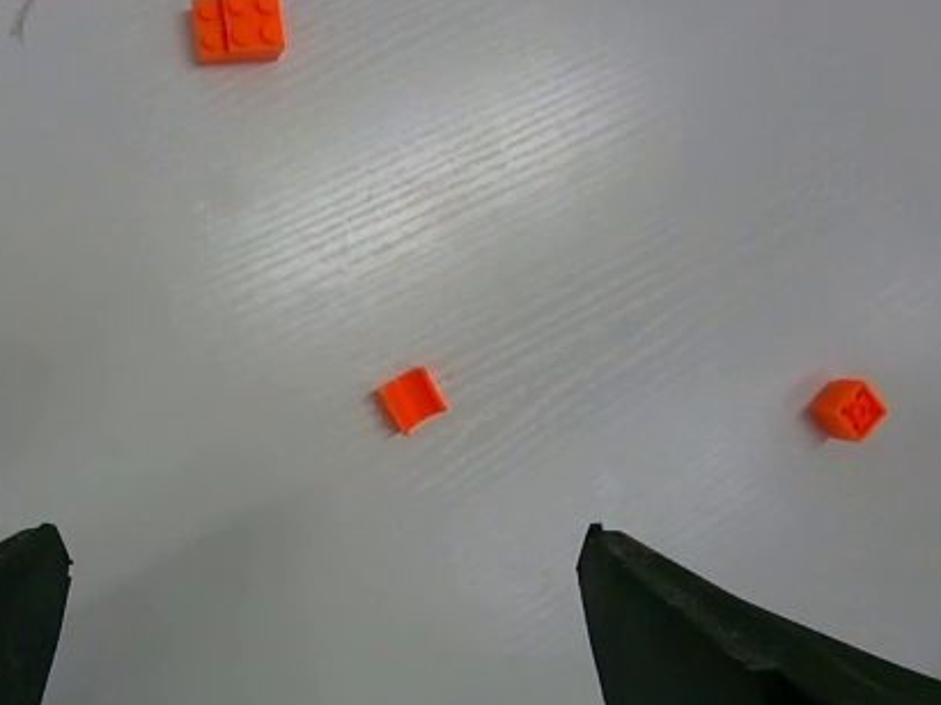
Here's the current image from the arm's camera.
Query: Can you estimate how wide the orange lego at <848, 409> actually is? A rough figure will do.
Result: I'd say 21 mm.
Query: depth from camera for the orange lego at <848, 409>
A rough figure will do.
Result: Close to 311 mm.
